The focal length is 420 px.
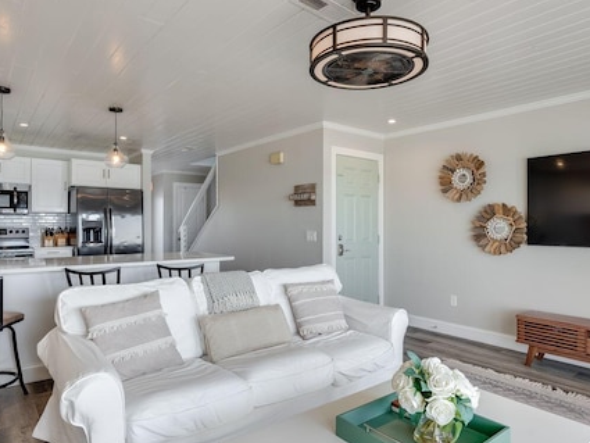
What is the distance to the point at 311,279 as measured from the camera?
3328mm

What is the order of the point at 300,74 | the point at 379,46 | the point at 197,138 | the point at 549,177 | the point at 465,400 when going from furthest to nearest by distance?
1. the point at 197,138
2. the point at 549,177
3. the point at 300,74
4. the point at 379,46
5. the point at 465,400

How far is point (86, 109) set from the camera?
4.23 meters

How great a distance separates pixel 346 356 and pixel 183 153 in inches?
202

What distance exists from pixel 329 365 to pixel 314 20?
6.65ft

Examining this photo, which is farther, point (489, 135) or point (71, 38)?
point (489, 135)

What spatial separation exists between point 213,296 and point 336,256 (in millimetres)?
2346

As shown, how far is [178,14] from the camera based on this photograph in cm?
239

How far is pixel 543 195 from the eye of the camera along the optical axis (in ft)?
13.1

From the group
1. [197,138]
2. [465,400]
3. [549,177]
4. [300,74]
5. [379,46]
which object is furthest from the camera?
[197,138]

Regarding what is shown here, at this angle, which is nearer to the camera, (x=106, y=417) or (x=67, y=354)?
(x=106, y=417)

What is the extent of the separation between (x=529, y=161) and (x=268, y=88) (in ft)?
8.53

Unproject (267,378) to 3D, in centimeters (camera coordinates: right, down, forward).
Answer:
(-15, 83, 223)

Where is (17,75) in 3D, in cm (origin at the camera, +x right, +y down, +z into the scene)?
(-218, -115, 329)

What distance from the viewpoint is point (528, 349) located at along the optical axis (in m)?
3.97

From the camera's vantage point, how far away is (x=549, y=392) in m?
3.18

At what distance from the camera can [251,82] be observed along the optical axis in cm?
349

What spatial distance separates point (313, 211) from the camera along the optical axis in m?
4.89

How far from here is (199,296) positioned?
109 inches

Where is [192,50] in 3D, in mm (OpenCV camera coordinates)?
(-703, -1169, 2874)

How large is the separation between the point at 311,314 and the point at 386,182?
9.43 feet

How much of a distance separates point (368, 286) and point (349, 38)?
3.85 meters

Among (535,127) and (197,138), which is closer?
(535,127)
